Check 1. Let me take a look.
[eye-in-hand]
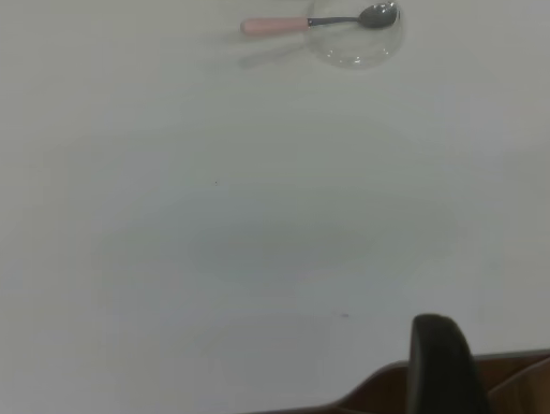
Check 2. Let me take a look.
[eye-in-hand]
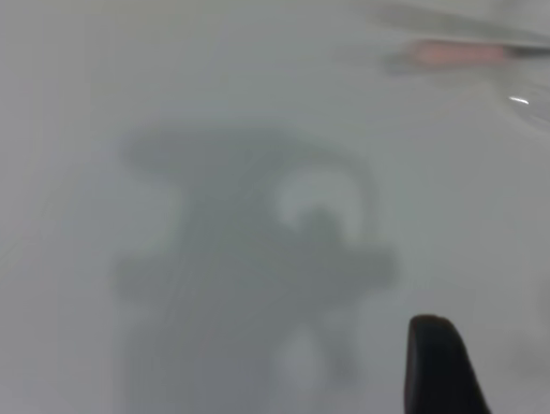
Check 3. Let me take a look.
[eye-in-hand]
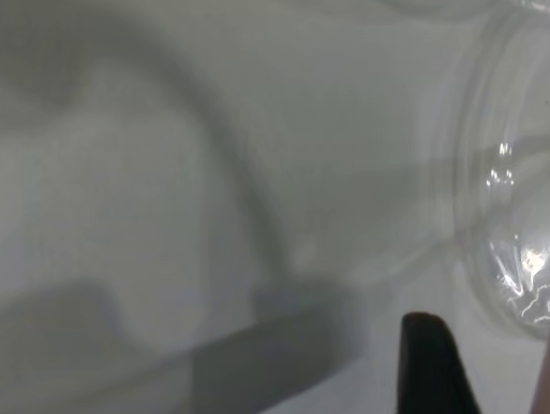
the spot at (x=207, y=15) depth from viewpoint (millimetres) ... 107
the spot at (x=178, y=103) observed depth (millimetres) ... 106
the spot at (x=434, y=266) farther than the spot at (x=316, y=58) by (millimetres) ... 30
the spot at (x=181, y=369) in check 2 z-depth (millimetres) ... 391
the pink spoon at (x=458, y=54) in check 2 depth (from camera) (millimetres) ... 394
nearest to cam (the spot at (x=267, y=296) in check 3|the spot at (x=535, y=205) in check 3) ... spot at (x=267, y=296) in check 3
